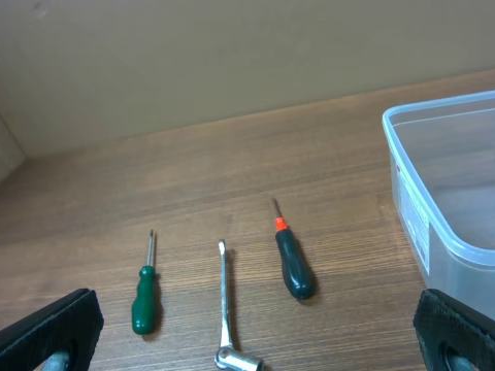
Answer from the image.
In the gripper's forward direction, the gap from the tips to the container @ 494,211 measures 0.198 metres.
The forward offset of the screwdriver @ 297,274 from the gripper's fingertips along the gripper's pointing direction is 0.148 metres.
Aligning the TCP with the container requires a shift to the right.
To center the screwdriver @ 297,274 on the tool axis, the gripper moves 0.031 metres right and 0.117 metres down.
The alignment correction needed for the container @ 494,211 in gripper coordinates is 0.219 metres right and 0.085 metres down.
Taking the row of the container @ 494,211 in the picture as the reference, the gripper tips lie below it.
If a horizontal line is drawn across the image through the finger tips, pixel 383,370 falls below it.
